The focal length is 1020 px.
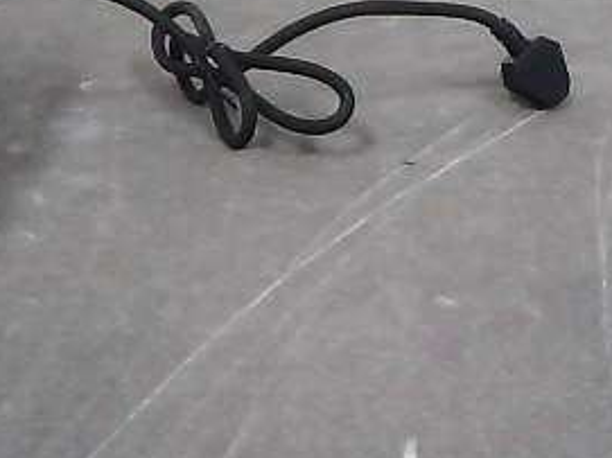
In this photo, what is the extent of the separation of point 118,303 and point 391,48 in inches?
11.52

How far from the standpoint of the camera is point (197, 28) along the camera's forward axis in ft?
1.684

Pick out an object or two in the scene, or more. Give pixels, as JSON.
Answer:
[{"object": "cord", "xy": [238, 77]}]

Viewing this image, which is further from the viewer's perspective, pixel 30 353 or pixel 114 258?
pixel 114 258

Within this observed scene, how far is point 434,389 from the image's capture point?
1.066 ft

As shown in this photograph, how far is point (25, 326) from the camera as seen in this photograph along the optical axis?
36.0 centimetres

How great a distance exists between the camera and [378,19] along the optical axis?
0.650 m

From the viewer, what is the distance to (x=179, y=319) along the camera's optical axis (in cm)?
36.2

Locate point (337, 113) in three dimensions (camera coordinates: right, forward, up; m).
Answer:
(0.015, 0.478, 0.053)

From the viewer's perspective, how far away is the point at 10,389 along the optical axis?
32.9cm

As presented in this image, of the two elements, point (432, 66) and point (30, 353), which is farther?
point (432, 66)

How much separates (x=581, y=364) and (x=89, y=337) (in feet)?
0.550

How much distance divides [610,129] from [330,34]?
7.76 inches

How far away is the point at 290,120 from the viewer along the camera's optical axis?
0.476 metres

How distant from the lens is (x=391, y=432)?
30.7 centimetres

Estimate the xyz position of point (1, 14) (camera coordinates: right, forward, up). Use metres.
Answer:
(-0.181, 0.649, 0.127)

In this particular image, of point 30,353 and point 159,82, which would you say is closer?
point 30,353

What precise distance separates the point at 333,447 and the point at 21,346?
0.381ft
